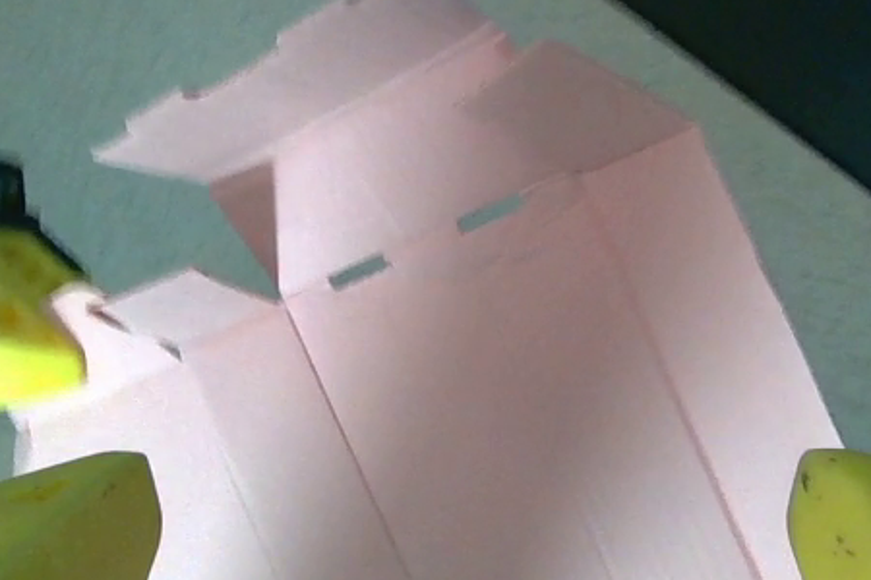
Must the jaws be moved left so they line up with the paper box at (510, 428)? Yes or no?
No
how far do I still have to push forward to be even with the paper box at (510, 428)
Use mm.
88 millimetres
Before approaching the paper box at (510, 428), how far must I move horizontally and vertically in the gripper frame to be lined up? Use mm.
12 millimetres to the right; 70 millimetres down
